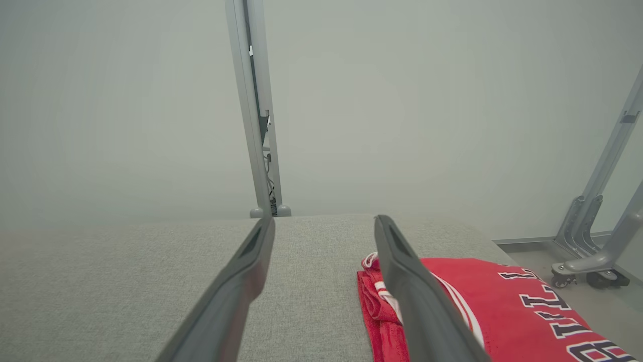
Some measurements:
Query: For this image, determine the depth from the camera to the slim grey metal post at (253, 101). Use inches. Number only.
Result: 23.3
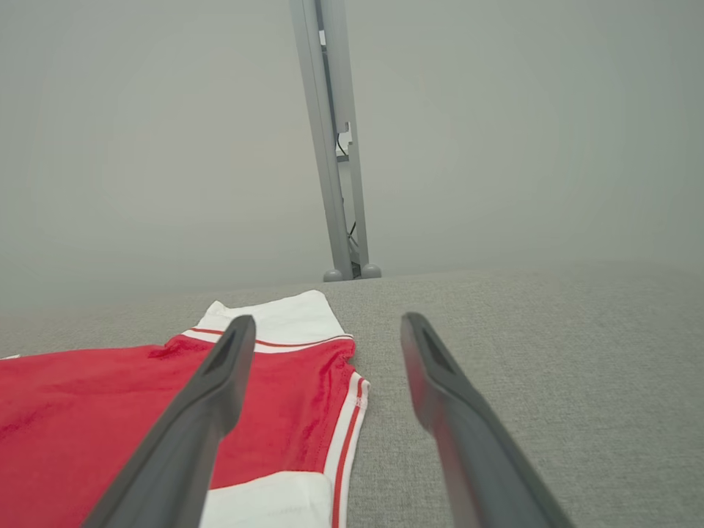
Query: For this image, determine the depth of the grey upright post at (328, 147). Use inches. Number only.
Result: 24.9
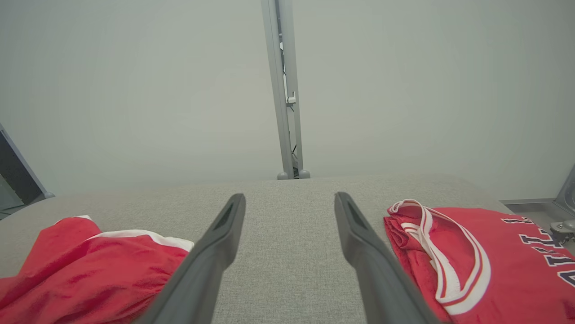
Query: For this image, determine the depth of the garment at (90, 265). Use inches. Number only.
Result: 9.4
